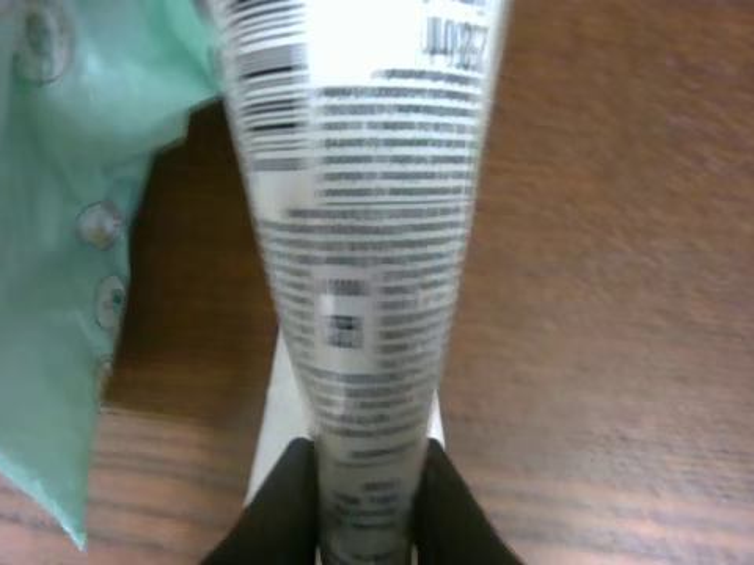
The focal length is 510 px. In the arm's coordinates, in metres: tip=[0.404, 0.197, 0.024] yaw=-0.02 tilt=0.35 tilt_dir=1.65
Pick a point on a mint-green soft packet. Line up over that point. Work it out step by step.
Mint-green soft packet: at (38, 91)
Where the gripper would land: (358, 468)
Offset right in the image ≈ -0.047 m
Offset up in the image ≈ 0.065 m
Image right, in the arm's axes = (cos(yaw), sin(yaw)) = (cos(-0.02), sin(-0.02)) = (1.000, -0.020)
Image up, in the arm's axes = (-sin(yaw), cos(yaw)) = (0.020, 1.000)
Move = offset right × image right + offset up × image up = -0.047 × (1.000, -0.020) + 0.065 × (0.020, 1.000) = (-0.046, 0.066) m
New position = tip + move = (0.404, 0.197) + (-0.046, 0.066) = (0.358, 0.263) m
Distance to move = √((-0.046)² + 0.066²) = 0.080 m
Lined up already (within 0.02 m)? 0.080 ≥ 0.02, so no
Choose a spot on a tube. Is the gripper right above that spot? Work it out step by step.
Tube: at (358, 77)
Where the gripper would land: (358, 468)
Offset right in the image ≈ 0.002 m
Offset up in the image ≈ 0.062 m
Image right, in the arm's axes = (cos(yaw), sin(yaw)) = (cos(-0.02), sin(-0.02)) = (1.000, -0.020)
Image up, in the arm's axes = (-sin(yaw), cos(yaw)) = (0.020, 1.000)
Move = offset right × image right + offset up × image up = 0.002 × (1.000, -0.020) + 0.062 × (0.020, 1.000) = (0.003, 0.062) m
New position = tip + move = (0.404, 0.197) + (0.003, 0.062) = (0.407, 0.259) m
Distance to move = √(0.003² + 0.062²) = 0.062 m
Lined up (within 0.02 m)? 0.062 ≥ 0.02, so no
